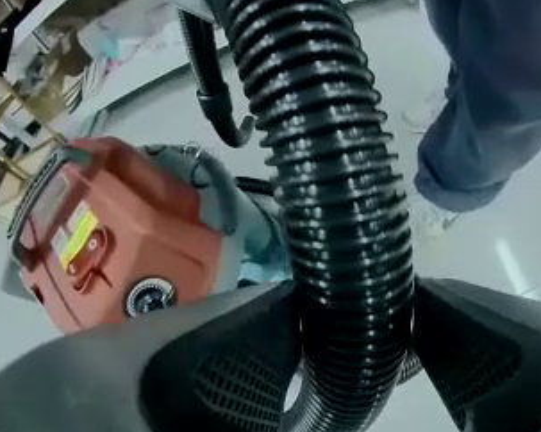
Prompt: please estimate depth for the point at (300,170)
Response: approximately 2.8 inches

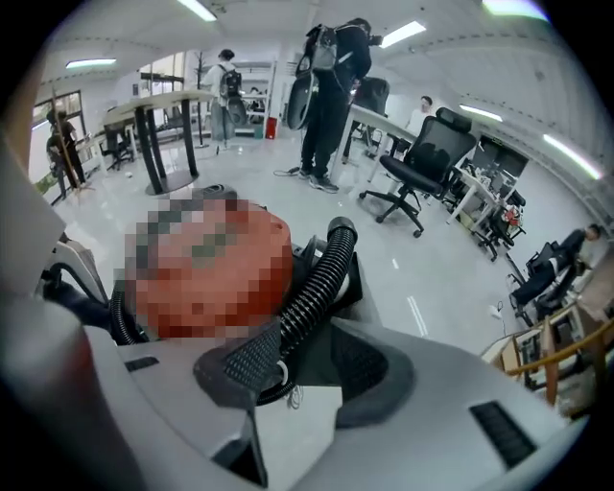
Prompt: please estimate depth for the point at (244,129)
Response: approximately 109.1 inches

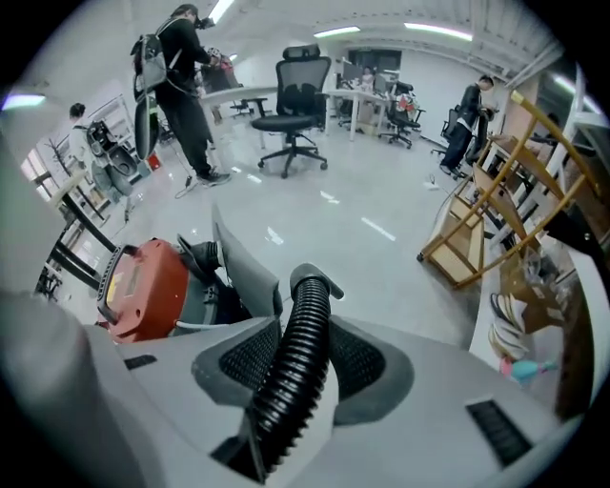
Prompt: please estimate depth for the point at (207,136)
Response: approximately 34.2 inches

